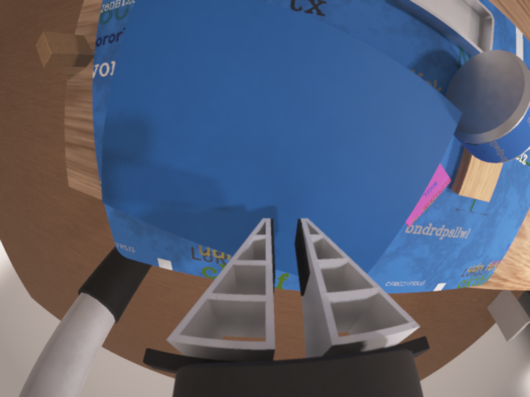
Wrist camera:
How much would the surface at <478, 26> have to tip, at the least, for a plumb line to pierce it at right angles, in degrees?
approximately 0 degrees
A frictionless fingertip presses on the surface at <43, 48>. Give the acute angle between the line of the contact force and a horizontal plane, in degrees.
approximately 90 degrees
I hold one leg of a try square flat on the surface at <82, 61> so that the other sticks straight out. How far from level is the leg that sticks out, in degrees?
approximately 0 degrees
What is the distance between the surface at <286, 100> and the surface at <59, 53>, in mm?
approximately 179mm
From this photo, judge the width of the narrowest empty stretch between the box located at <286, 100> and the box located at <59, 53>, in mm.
approximately 74mm
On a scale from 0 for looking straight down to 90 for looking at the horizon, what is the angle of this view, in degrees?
approximately 26 degrees
